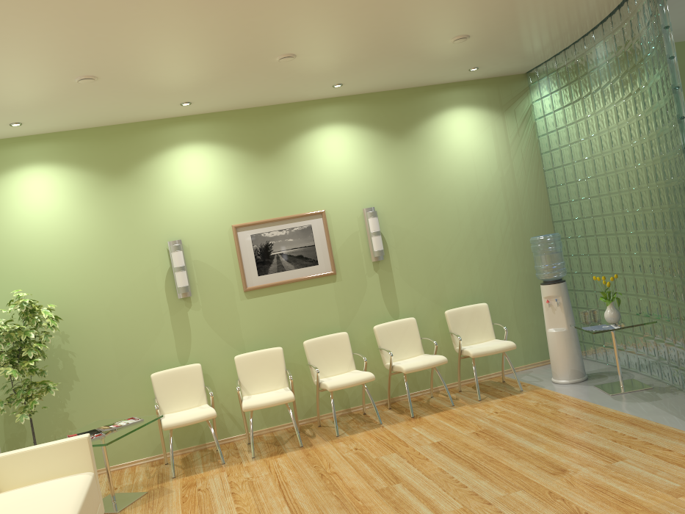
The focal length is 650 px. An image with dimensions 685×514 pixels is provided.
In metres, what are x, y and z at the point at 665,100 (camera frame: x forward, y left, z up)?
(4.82, -2.37, 1.15)

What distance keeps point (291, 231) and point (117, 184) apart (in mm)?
1806

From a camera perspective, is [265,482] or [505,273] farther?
[505,273]

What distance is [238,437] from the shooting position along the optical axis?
21.7 feet

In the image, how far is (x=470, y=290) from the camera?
7329 millimetres

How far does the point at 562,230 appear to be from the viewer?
293 inches

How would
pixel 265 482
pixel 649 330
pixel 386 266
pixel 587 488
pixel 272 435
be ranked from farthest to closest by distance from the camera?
pixel 386 266 → pixel 272 435 → pixel 649 330 → pixel 265 482 → pixel 587 488

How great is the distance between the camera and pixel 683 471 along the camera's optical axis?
4115 millimetres

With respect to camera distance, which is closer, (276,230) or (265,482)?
(265,482)

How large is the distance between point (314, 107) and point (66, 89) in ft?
8.75

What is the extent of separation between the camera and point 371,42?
5308mm

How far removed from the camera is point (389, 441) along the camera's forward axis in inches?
226

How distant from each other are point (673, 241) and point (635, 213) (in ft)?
2.42

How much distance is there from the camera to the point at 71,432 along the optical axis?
550 centimetres

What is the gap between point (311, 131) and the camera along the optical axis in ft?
22.7

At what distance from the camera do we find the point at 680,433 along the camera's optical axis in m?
4.74

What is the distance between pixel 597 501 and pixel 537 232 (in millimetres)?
4123

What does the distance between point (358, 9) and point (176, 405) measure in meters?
3.99

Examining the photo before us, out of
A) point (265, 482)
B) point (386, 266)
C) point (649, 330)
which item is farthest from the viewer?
point (386, 266)

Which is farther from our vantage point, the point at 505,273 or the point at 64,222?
the point at 505,273

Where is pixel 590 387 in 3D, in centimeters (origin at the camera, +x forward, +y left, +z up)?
(631, -239, -126)

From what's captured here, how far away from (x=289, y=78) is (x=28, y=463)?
379 cm

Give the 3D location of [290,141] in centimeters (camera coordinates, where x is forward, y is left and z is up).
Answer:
(686, 55, 122)
